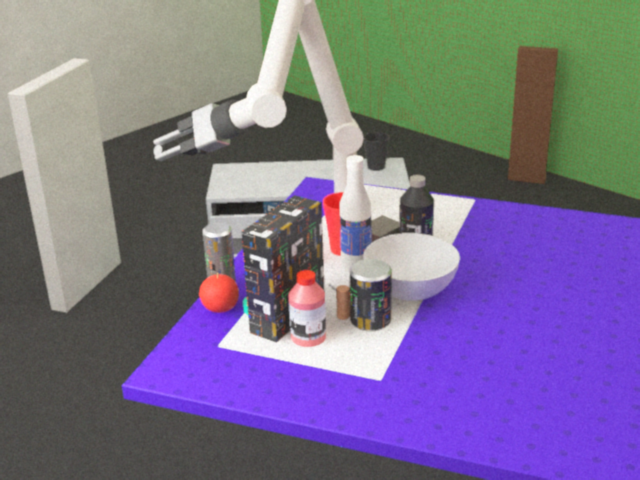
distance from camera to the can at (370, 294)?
1.56 metres

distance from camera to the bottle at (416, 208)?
1.78 metres

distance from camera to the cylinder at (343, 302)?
1.62 metres

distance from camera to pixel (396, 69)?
4.67 metres

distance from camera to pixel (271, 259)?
1.50 metres

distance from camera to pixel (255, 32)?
5.26 metres

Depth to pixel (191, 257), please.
3.63 metres

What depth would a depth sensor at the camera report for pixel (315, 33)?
1.77 metres

